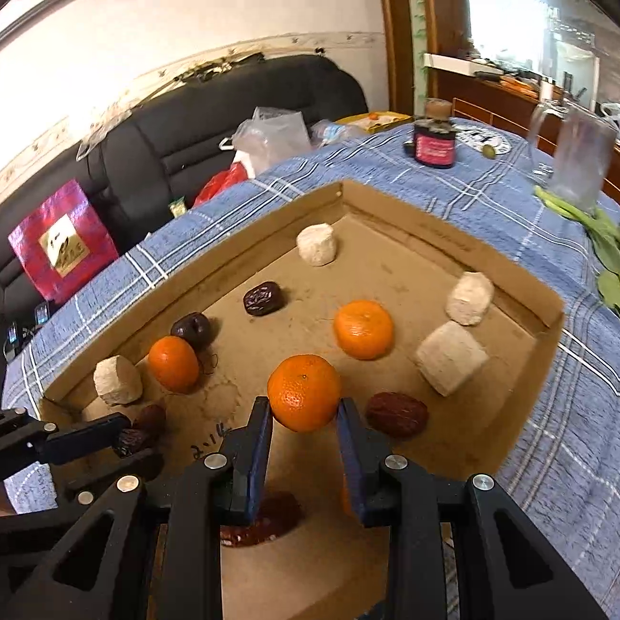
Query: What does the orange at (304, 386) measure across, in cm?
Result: About 2.9 cm.
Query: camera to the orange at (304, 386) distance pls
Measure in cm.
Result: Depth: 11.1 cm.
